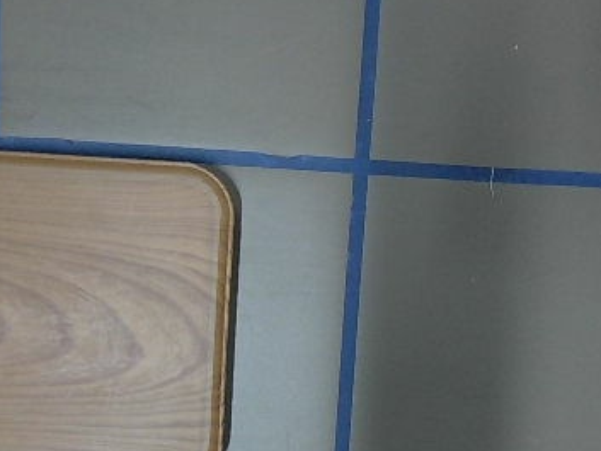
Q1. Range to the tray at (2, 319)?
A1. approx. 0.534 metres

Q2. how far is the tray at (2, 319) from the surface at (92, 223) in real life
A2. approx. 0.088 metres

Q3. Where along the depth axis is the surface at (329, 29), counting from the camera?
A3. approx. 0.514 metres

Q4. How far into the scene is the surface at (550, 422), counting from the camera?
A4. approx. 0.531 metres

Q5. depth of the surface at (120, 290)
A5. approx. 0.530 metres

